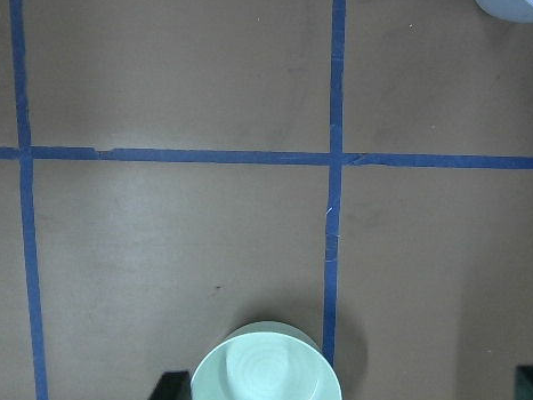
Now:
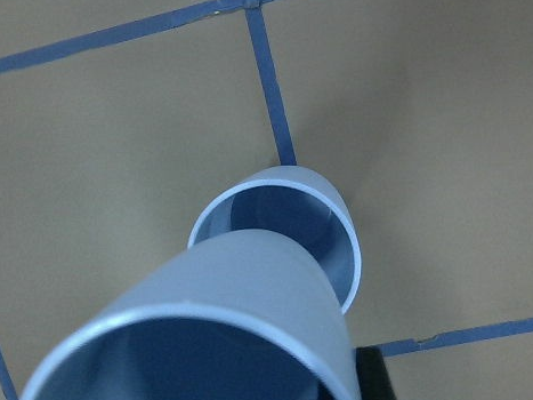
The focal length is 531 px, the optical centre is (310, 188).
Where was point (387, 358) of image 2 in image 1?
[70, 160]
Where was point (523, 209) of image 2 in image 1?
[197, 56]
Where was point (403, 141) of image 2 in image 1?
out of view
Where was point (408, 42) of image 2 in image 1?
out of view
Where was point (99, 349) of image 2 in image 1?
out of view
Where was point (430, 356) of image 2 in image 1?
[106, 166]
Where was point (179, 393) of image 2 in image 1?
out of view
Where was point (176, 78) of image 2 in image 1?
out of view
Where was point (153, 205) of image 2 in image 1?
out of view
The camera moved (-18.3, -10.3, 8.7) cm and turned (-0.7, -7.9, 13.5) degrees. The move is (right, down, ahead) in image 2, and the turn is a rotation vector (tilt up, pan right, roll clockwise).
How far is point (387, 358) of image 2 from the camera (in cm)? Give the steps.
Same point in image 1: (70, 160)
Lens distortion: small
With the camera's turn undone = (70, 160) rotated by (0.7, 7.9, -13.5) degrees = (152, 201)
Disparity in x = 152 - 387 = -235 px
Pixels from centre = 152 - 310 = -158 px
Depth = (focal length × move right - pixels from centre × move ahead) / disparity = (531 × (-18.3) - (-158) × 8.7) / (-235) = (-9717.3 - (-1374.6)) / (-235) = -8342.7 / (-235) = 35.5 cm
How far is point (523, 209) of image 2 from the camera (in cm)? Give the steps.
Same point in image 1: (197, 56)
Lens distortion: small
With the camera's turn undone = (197, 56) rotated by (0.7, 7.9, -13.5) degrees = (243, 73)
Disparity in x = 243 - 523 = -280 px
Pixels from centre = 243 - 310 = -67 px
Depth = (focal length × move right - pixels from centre × move ahead) / disparity = (531 × (-18.3) - (-67) × 8.7) / (-280) = (-9717.3 - (-582.9)) / (-280) = -9134.4 / (-280) = 32.6 cm
